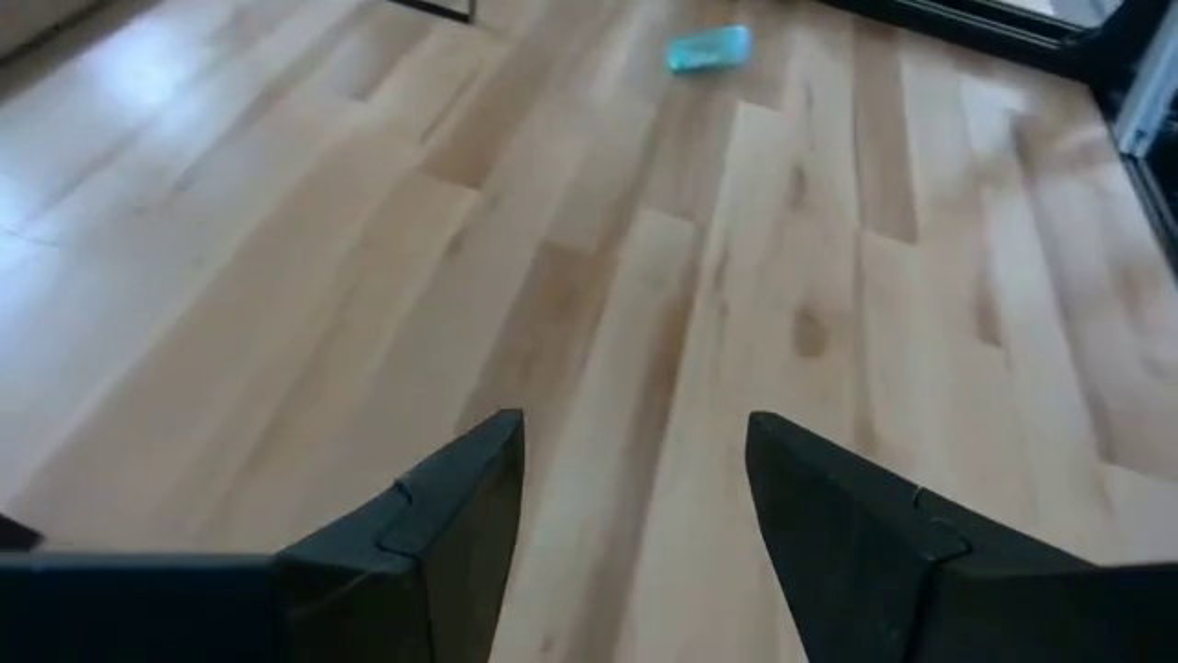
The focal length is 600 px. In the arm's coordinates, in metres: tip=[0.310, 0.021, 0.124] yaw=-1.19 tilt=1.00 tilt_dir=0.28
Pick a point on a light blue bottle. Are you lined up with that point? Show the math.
Light blue bottle: pixel (713, 48)
Going straight down, the gripper lands at: (560, 613)
Gap right in the picture ~ 0.098 m
Gap up in the picture ~ 0.392 m
Picture right, in the arm's axes = (cos(yaw), sin(yaw)) = (cos(-1.19), sin(-1.19)) = (0.372, -0.928)
Picture up, in the arm's axes = (-sin(yaw), cos(yaw)) = (0.928, 0.372)
Move = gap right * picture right + gap up * picture up = 0.098 * (0.372, -0.928) + 0.392 * (0.928, 0.372) = (0.400, 0.055) m
New position = tip + move = (0.310, 0.021) + (0.400, 0.055) = (0.710, 0.076) m
Length of the move = sqrt(0.400**2 + 0.055**2) = 0.404 m
Lined up (within 0.02 m)? 0.404 >= 0.02, so no
